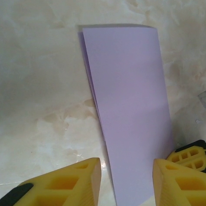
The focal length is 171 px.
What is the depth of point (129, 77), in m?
0.18
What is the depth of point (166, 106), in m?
0.22
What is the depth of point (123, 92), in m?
0.18
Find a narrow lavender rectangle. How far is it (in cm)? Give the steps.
Location: (128, 103)
Edge pixels: (116, 26), (151, 196)
Span in pixels = √((151 − 116)² + (196 − 26)²) = 174 px
Physical span ≈ 19.9 cm
Depth = focal length × physical span / span in pixels = 171 × 19.9 / 174 = 19.6 cm
